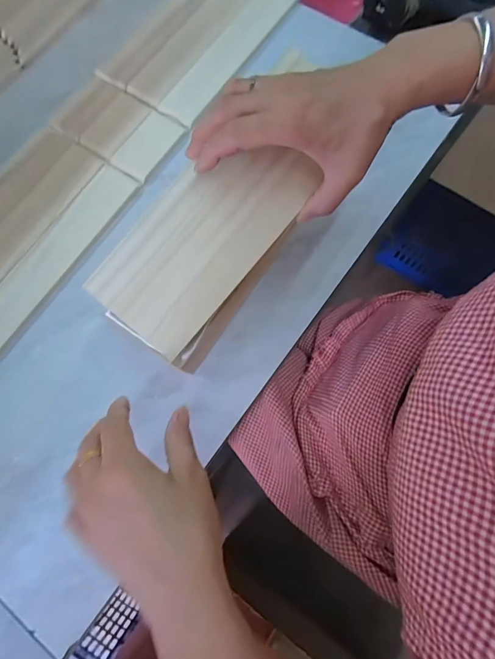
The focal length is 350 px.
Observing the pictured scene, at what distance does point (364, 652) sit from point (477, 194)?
1.163 metres

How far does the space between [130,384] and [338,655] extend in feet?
3.072

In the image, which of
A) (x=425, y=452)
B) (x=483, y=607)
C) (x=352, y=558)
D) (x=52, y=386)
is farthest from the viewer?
(x=52, y=386)

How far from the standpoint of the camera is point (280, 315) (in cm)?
39.0

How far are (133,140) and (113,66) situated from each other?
12.7cm

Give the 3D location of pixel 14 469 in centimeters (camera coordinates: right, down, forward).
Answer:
(-24.8, 14.9, 37.1)

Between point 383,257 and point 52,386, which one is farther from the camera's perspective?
point 383,257

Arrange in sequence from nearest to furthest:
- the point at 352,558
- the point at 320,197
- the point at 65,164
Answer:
the point at 320,197
the point at 352,558
the point at 65,164

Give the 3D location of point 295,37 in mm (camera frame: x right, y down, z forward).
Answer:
(69, -417, 498)

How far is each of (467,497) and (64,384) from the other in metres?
0.384

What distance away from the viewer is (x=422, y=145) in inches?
16.26

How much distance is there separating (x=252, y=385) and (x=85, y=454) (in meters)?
0.185

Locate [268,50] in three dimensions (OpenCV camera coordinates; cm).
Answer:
(3.0, -40.1, 50.1)

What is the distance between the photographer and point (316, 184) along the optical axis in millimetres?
309

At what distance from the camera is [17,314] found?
0.404 meters

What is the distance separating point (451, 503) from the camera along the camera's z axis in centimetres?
17.1

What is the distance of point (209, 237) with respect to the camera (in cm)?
29.7

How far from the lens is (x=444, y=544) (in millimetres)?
168

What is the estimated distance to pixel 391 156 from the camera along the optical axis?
1.399 ft

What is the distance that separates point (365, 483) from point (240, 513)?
0.813 m

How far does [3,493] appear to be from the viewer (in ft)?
1.207

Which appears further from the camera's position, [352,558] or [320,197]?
[352,558]

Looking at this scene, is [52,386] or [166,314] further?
[52,386]
